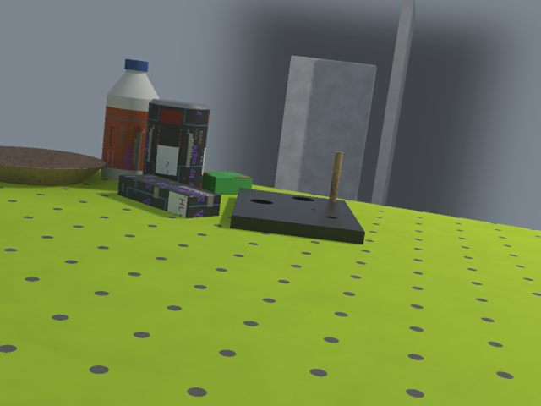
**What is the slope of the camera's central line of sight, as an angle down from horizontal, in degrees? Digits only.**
10

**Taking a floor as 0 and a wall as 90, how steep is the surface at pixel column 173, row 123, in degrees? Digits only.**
90

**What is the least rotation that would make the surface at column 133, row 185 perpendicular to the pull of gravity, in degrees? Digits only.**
90

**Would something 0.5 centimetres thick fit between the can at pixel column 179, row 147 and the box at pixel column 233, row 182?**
yes

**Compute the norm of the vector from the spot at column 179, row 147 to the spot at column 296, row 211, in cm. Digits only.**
16.6

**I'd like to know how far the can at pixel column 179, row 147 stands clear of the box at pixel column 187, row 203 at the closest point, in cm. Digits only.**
0.7

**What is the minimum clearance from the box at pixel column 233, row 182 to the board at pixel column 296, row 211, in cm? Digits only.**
2.1

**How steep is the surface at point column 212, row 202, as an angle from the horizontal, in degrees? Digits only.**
90

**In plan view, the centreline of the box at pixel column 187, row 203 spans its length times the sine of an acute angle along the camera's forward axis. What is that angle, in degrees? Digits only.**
42

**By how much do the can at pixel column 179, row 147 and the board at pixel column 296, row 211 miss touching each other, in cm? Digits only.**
4.7

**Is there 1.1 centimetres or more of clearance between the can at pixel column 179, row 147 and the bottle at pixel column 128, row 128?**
yes

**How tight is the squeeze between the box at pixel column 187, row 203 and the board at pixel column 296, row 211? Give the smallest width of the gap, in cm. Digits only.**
1.5

